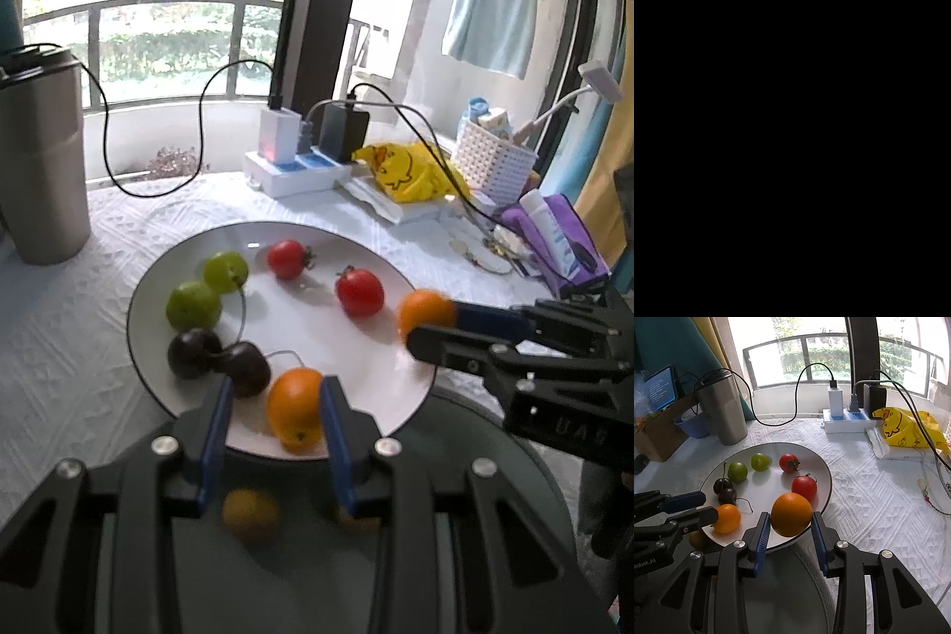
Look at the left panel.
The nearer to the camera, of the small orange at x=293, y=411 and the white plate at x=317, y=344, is the small orange.
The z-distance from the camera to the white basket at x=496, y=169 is thirty-six centimetres.
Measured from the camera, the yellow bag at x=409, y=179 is thirty-one centimetres away.
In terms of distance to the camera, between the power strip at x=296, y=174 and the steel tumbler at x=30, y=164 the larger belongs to the power strip.
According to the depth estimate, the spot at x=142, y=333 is fifteen centimetres from the camera.
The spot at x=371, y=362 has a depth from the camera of twenty centimetres.
